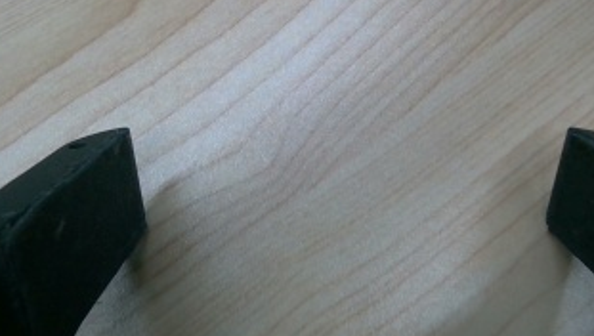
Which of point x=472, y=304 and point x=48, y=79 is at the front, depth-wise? point x=472, y=304
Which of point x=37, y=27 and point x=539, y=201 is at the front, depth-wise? point x=539, y=201
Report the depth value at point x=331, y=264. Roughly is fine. 4 in
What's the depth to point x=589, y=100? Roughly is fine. 4 in
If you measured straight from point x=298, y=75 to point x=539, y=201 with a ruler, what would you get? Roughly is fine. 3 in
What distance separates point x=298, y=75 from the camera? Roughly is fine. 4 in
